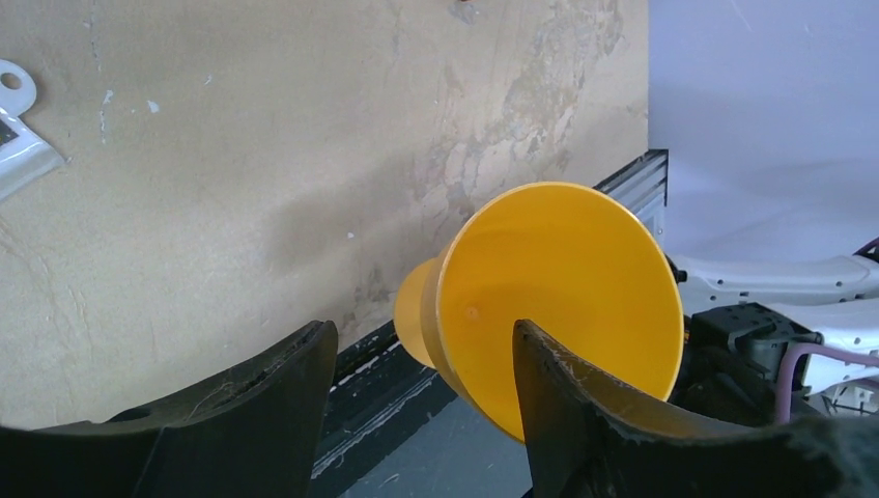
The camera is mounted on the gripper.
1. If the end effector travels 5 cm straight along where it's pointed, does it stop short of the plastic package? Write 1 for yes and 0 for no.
1
